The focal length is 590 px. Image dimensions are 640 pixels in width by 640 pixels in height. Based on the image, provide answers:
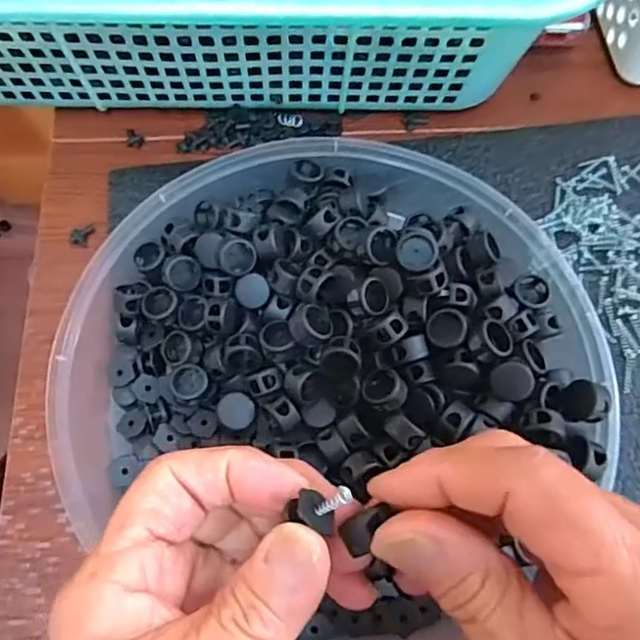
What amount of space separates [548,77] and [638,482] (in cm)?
24.2

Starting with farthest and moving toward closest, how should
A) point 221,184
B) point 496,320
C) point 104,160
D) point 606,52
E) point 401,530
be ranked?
point 606,52 → point 104,160 → point 221,184 → point 496,320 → point 401,530

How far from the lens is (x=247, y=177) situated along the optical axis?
0.296 metres

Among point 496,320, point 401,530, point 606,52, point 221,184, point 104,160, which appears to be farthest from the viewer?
point 606,52

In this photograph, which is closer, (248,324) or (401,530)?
(401,530)

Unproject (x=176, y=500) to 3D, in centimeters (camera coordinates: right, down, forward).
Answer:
(-4.2, 5.2, 16.7)

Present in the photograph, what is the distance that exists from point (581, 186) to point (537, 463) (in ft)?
0.738

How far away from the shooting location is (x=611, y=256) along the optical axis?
0.311 metres

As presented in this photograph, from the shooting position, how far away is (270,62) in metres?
0.301

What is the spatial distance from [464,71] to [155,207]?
0.172 meters

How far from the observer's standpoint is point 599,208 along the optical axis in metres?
0.319

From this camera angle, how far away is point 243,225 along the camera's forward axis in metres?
0.270

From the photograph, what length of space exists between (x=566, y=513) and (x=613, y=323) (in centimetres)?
18.7

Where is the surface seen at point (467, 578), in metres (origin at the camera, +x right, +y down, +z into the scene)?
(0.039, 0.069, 0.157)

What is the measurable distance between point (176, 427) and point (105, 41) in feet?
0.621

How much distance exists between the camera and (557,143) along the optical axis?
1.135ft

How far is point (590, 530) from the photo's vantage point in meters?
0.140

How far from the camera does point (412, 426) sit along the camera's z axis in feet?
0.789

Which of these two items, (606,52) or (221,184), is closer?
(221,184)

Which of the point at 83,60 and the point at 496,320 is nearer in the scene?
the point at 496,320

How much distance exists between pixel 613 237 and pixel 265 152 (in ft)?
0.603

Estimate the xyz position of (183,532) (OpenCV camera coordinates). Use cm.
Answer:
(-4.0, 6.3, 16.9)

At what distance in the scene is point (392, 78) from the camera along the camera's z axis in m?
0.317
